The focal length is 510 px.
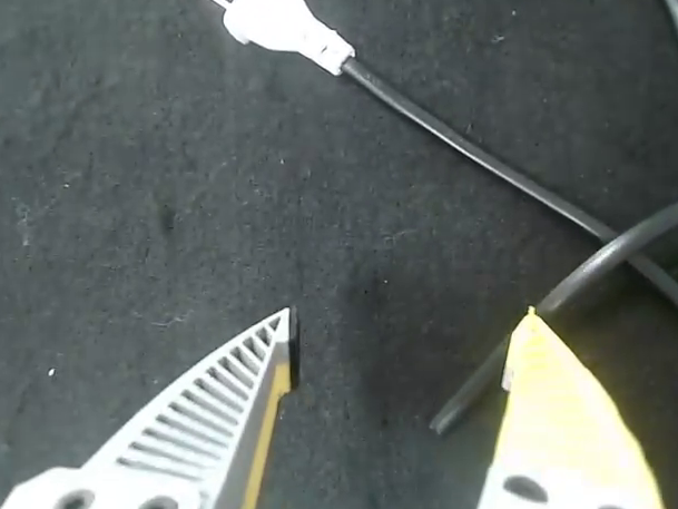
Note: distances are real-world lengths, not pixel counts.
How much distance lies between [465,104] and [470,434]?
91mm

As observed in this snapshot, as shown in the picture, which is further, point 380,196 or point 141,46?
point 141,46

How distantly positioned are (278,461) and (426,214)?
0.271 feet

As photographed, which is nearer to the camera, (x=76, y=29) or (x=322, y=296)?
(x=322, y=296)

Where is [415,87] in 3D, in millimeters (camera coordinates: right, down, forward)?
(23, -49, 149)

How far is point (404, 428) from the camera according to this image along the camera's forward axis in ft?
0.461

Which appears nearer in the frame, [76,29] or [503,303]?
[503,303]

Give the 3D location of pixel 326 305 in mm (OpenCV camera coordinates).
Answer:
(-4, 15, 148)

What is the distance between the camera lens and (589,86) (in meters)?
0.140

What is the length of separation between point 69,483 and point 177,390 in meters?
0.025

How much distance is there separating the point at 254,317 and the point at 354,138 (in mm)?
62

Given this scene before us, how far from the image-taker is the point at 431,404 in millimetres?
140

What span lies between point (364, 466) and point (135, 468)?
79mm

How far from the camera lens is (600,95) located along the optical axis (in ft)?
0.457

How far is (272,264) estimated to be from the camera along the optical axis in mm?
152

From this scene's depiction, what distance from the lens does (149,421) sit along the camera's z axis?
8.7 centimetres

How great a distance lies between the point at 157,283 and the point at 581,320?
123 millimetres

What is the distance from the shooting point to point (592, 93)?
0.140 metres

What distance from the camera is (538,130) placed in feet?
0.464

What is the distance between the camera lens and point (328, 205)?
0.151m

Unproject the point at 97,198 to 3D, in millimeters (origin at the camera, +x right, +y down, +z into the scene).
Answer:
(-81, -19, 167)
